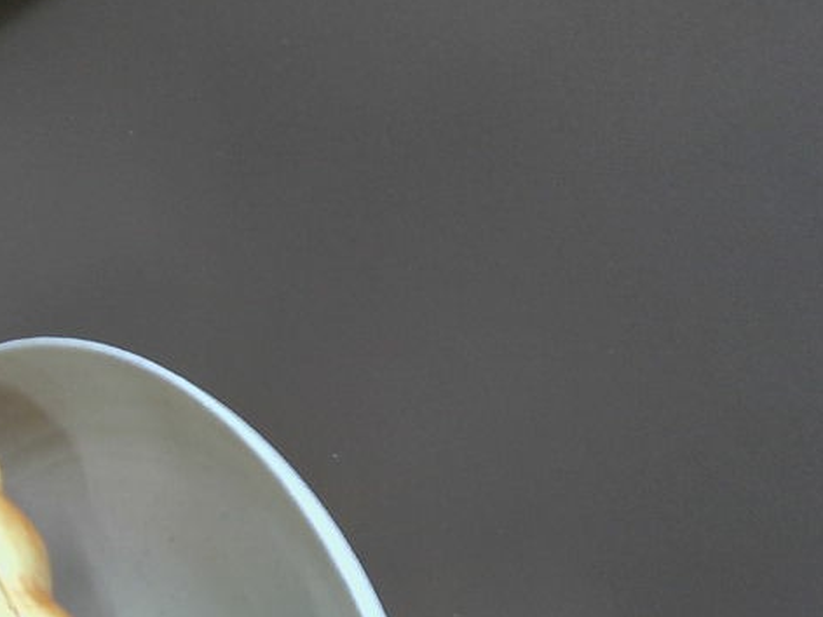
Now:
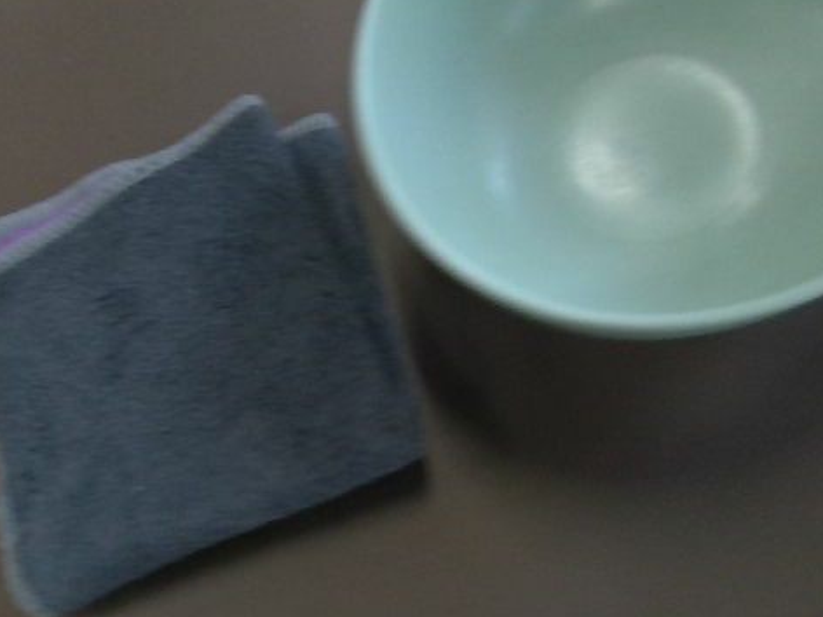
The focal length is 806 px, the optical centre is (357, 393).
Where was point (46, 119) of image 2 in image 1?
out of view
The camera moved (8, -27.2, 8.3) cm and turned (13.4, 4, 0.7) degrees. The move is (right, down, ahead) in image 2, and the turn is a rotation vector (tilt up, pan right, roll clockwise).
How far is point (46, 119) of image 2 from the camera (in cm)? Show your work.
Same point in image 1: out of view, so can't triangulate
Depth ≈ 28.4 cm
